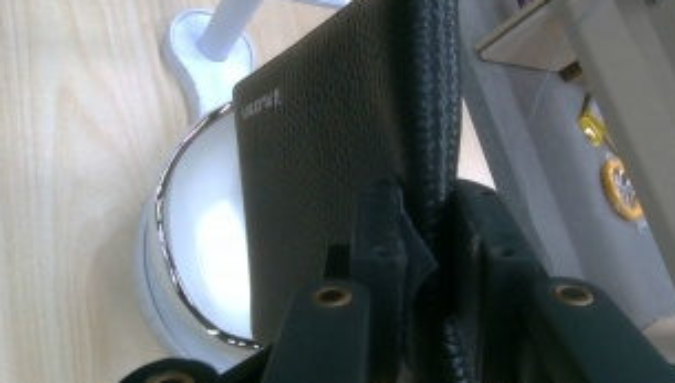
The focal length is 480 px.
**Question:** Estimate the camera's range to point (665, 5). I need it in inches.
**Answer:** 48.7 inches

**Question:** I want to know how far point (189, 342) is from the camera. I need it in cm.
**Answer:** 25.0 centimeters

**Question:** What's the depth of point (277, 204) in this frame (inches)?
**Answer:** 6.8 inches

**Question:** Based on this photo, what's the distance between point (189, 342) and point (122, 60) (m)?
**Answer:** 0.170 meters

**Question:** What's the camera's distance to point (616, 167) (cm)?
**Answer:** 199.8 centimeters

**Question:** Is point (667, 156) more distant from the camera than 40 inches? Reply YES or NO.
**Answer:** YES

